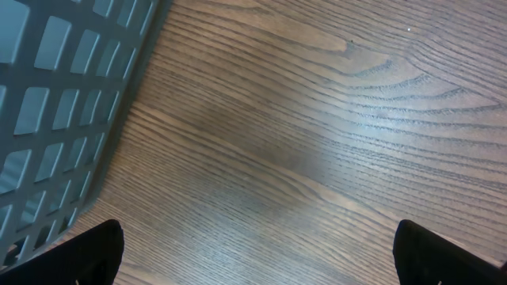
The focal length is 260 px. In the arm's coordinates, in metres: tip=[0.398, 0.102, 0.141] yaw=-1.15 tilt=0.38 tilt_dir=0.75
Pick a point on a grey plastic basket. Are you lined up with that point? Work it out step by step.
Grey plastic basket: at (78, 43)
Where the gripper would land: (274, 164)
Offset right in the picture: about -0.106 m
Offset up in the picture: about 0.084 m
Picture right, in the arm's axes = (cos(yaw), sin(yaw)) = (cos(-1.15), sin(-1.15)) = (0.408, -0.913)
Picture up, in the arm's axes = (-sin(yaw), cos(yaw)) = (0.913, 0.408)
Move = offset right * picture right + offset up * picture up = -0.106 * (0.408, -0.913) + 0.084 * (0.913, 0.408) = (0.033, 0.131) m
Goal = tip + move = (0.398, 0.102) + (0.033, 0.131) = (0.431, 0.233) m
Distance to move = sqrt(0.033^2 + 0.131^2) = 0.135 m
Lined up (within 0.02 m)? 0.135 >= 0.02, so no
